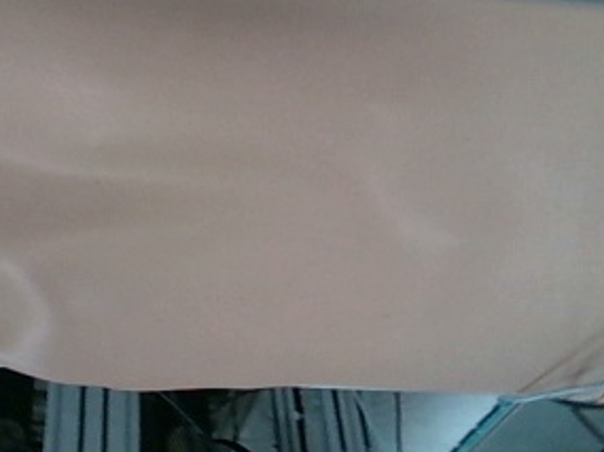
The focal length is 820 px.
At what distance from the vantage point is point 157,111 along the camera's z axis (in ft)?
1.482

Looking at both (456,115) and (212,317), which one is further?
(212,317)

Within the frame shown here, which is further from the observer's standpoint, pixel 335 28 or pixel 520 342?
pixel 520 342

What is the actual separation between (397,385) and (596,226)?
0.768ft

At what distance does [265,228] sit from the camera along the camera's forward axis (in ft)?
1.792

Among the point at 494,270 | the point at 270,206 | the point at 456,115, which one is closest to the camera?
the point at 456,115

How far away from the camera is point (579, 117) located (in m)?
0.507

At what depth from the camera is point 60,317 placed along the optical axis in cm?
59.5

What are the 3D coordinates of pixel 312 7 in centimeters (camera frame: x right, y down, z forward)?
(0.5, -11.0, 41.4)

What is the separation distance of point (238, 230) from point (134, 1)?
191 millimetres

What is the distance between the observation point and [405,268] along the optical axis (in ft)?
1.978

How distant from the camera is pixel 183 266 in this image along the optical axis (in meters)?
0.566

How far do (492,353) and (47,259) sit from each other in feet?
1.249

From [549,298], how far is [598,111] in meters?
0.196

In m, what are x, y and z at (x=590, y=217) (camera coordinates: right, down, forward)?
(0.188, -0.007, 0.584)

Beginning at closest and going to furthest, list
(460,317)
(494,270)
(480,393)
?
(494,270) → (460,317) → (480,393)

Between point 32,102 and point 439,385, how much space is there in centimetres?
46.2

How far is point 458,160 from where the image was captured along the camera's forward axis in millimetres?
520

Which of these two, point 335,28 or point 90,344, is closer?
point 335,28

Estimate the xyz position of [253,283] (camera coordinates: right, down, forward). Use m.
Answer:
(-0.036, 0.041, 0.593)

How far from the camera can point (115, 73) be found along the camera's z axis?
42.6 centimetres

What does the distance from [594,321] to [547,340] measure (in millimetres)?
39

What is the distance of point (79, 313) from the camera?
0.594 metres
